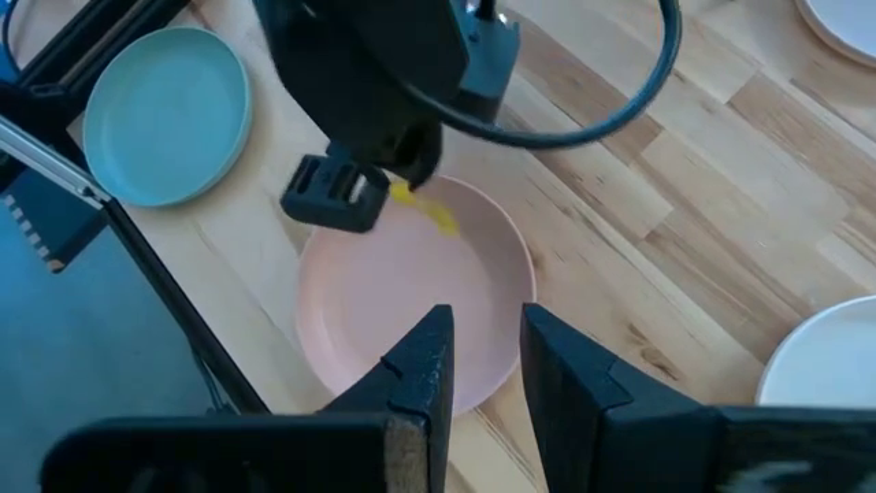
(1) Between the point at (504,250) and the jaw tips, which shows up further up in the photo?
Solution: The point at (504,250) is further up in the photo.
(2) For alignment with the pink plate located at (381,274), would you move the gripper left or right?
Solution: From what I can see, left.
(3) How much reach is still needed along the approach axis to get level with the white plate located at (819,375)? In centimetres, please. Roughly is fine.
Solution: I'd say 16 centimetres.
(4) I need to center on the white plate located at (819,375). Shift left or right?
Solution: Should be right.
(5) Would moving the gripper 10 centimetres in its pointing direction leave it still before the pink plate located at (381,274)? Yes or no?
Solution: Yes
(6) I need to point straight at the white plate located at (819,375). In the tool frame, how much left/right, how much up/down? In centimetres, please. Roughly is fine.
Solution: The gripper should go 25 centimetres to the right and 14 centimetres down.
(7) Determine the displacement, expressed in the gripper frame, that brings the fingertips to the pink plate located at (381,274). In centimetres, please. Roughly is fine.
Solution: Using the gripper's own axes, the move from the fingertips to the pink plate located at (381,274) is 7 centimetres to the left, 10 centimetres down and 26 centimetres forward.
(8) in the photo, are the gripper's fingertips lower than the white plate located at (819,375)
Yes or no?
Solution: No.
